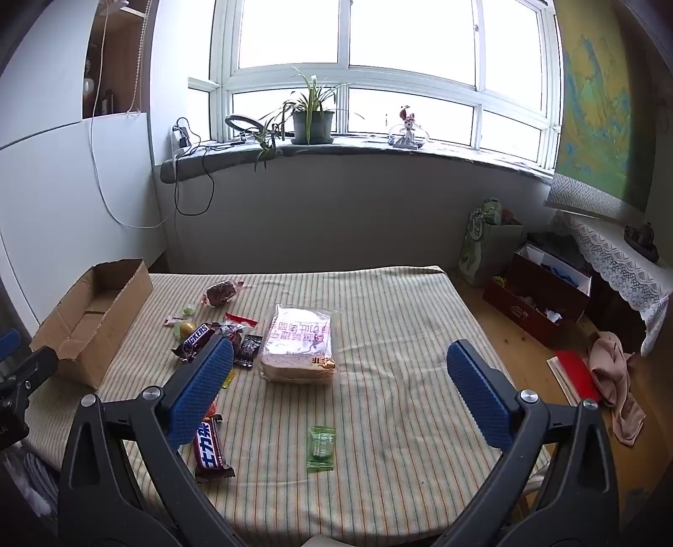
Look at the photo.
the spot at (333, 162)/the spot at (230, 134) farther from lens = The spot at (230, 134).
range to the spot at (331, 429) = 0.22 m.
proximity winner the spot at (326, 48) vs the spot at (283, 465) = The spot at (283, 465).
